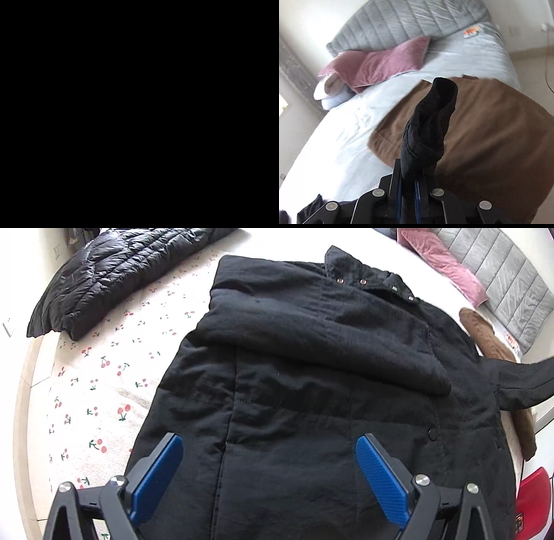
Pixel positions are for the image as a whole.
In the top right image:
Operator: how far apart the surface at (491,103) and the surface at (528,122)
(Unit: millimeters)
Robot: 112 millimeters
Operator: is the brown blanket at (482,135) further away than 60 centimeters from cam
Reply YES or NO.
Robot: NO
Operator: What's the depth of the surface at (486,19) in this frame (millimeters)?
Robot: 920 millimeters
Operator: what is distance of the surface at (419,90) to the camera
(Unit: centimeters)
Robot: 63.0 centimeters
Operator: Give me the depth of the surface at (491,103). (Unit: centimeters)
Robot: 36.0 centimeters
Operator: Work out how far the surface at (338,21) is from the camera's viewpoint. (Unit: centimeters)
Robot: 134.0 centimeters
